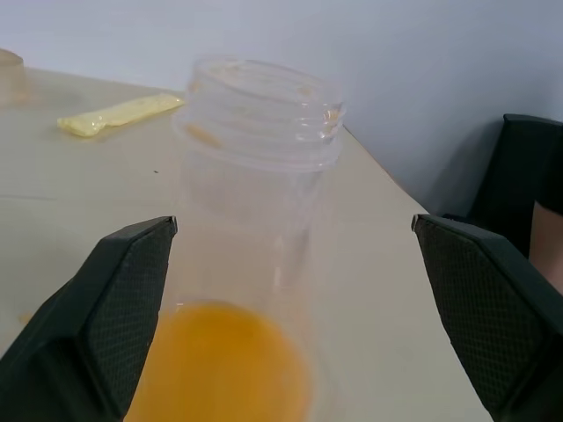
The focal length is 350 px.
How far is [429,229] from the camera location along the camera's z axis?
93 mm

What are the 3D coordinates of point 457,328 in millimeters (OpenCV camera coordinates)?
(42, 27, 79)

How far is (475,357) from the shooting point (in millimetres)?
72

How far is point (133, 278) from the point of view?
71mm

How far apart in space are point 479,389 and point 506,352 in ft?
0.044

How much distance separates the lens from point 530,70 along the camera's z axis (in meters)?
0.805

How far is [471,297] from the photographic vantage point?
0.240 feet

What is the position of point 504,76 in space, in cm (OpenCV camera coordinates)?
(53.6, -31.0, 80.1)

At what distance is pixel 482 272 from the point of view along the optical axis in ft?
0.229

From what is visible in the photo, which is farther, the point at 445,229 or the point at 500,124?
the point at 500,124

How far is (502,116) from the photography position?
0.847 meters

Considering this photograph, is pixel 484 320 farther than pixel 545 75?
No

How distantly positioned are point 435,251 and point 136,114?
48.3 centimetres

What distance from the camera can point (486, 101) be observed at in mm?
822

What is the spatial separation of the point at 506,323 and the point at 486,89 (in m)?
0.924

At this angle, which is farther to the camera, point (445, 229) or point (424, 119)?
point (424, 119)

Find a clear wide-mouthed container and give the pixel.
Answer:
(257, 112)

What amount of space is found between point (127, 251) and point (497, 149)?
0.974m
